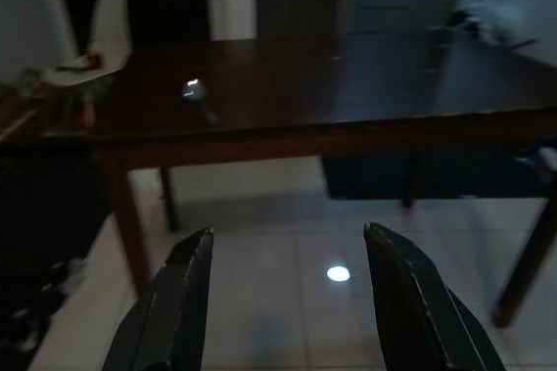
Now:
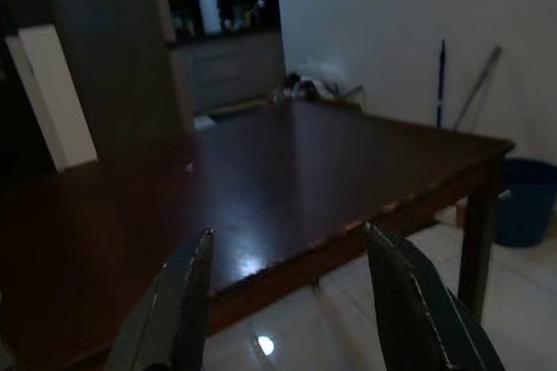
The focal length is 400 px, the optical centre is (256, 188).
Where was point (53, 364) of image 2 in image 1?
[241, 126]
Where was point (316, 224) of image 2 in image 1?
[435, 106]
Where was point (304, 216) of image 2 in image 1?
[428, 100]
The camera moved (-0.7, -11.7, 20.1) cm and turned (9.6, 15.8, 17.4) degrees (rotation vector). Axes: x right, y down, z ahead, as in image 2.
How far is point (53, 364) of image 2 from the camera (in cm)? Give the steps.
Match in image 1: (241, 126)
Lens distortion: small
With the camera's turn undone = (241, 126) rotated by (-9.6, -15.8, -17.4) degrees = (120, 216)
Disparity in y = 216 - 364 = -148 px
Pixels from centre = 216 - 188 = 28 px
Depth = (focal length * move down - pixels from centre * move ahead) / disparity = (400 * (-11.7) - 28 * 20.1) / (-148) = (-4680 - 562.8) / (-148) = -5242.8 / (-148) = 35.4 cm
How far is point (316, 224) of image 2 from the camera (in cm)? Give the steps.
Match in image 1: (435, 106)
Lens distortion: small
With the camera's turn undone = (435, 106) rotated by (-9.6, -15.8, -17.4) degrees = (294, 148)
Disparity in y = 148 - 224 = -76 px
Pixels from centre = 148 - 188 = -40 px
Depth = (focal length * move down - pixels from centre * move ahead) / disparity = (400 * (-11.7) - (-40) * 20.1) / (-76) = (-4680 - (-804)) / (-76) = -3876 / (-76) = 51.0 cm
